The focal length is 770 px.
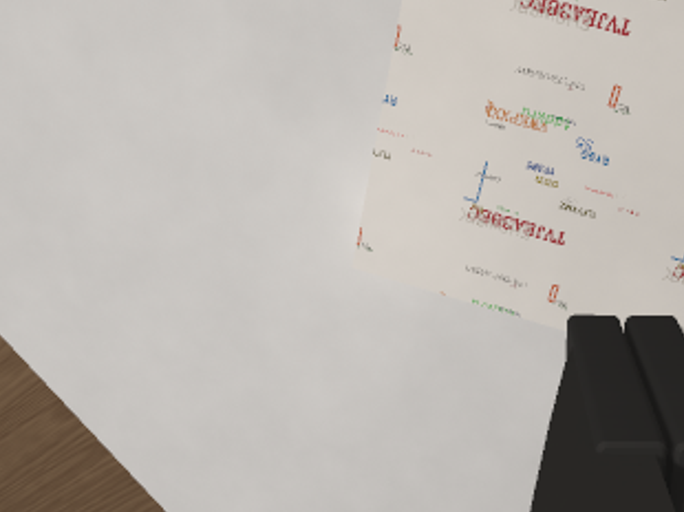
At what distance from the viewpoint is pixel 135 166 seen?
1.515 ft

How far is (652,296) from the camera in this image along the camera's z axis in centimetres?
38.8

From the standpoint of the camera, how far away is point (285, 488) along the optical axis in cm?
52.5

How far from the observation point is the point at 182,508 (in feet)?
1.841

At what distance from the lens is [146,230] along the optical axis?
477mm

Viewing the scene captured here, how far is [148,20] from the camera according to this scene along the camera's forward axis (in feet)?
1.387

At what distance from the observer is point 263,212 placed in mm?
446

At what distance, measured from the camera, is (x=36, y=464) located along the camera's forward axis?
1.577 m
